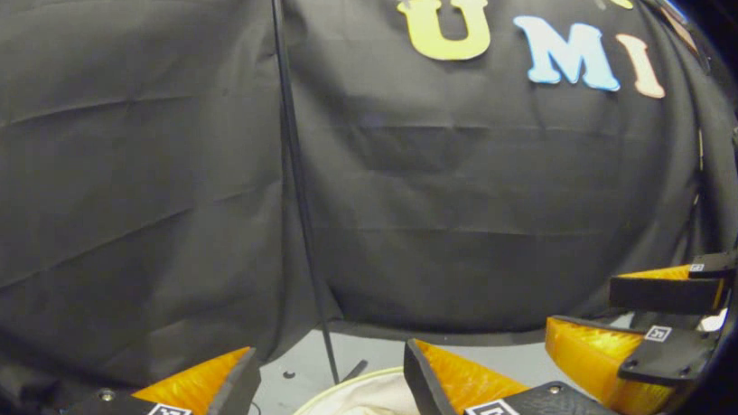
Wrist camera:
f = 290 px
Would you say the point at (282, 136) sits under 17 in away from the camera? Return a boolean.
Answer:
false
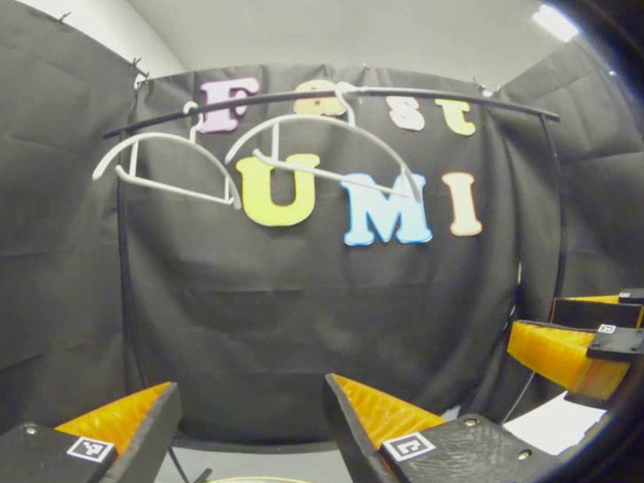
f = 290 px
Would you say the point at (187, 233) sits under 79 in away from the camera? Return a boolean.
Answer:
true
